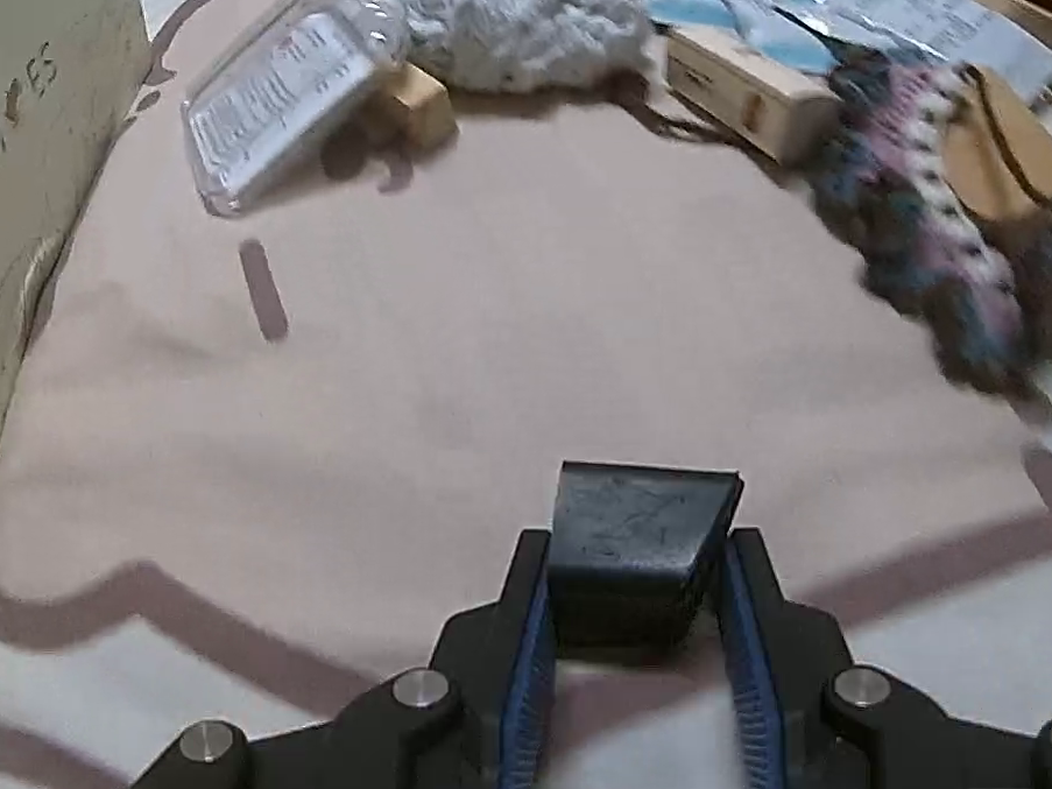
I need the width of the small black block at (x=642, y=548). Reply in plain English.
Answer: My estimate is 0.026m.
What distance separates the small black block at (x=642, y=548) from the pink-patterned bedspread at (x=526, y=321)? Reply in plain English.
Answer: I get 0.065m.
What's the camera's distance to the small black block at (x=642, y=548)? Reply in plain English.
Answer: Somewhere near 0.105m.
